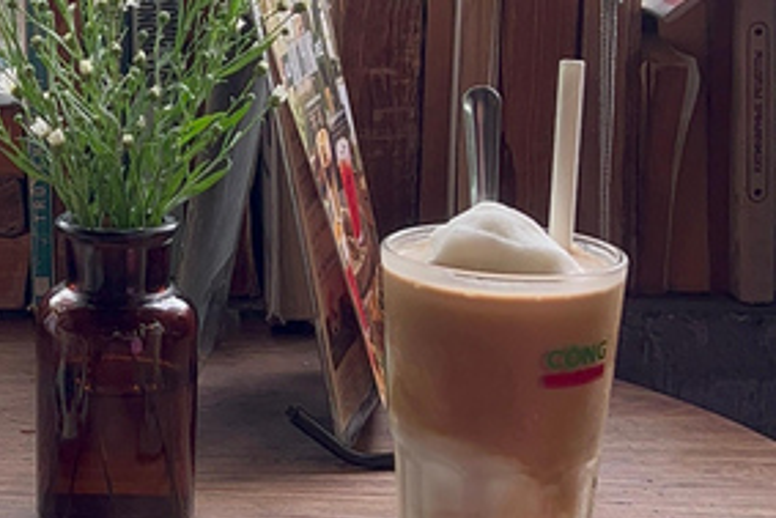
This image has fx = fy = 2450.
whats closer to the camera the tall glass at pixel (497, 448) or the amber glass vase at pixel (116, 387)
tall glass
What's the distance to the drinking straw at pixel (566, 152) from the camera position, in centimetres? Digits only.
89.2
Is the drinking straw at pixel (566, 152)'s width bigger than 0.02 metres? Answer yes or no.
No.
